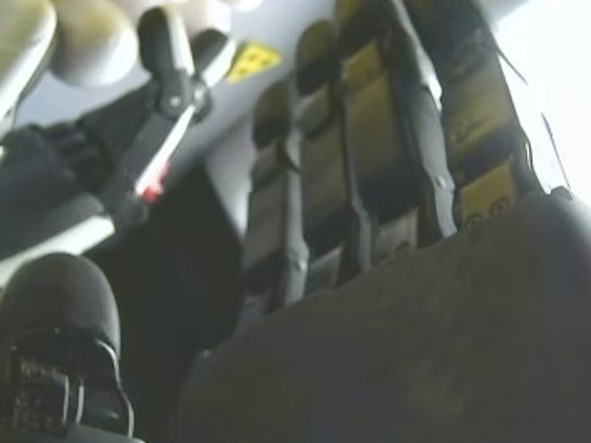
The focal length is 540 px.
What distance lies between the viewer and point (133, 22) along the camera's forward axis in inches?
9.98

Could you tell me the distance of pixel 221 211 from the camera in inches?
26.15

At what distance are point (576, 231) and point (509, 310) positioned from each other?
12 mm

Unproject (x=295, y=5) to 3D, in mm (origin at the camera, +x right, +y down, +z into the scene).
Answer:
(0, -163, 399)

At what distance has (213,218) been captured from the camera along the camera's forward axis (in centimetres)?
67.9

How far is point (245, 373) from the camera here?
0.08m

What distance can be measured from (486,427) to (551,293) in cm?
1.6

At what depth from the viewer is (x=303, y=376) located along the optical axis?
0.245ft

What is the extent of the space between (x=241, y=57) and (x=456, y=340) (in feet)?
1.30

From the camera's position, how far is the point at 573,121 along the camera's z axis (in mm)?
361

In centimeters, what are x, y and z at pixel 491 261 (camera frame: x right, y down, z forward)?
(2.3, 0.5, 6.6)

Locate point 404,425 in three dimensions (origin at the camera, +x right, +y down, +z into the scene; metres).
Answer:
(0.012, 0.023, 0.064)

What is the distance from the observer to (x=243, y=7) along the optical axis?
0.893ft

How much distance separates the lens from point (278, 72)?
0.50 m

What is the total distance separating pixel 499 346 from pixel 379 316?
1.6 cm

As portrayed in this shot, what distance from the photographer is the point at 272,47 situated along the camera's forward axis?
1.462ft
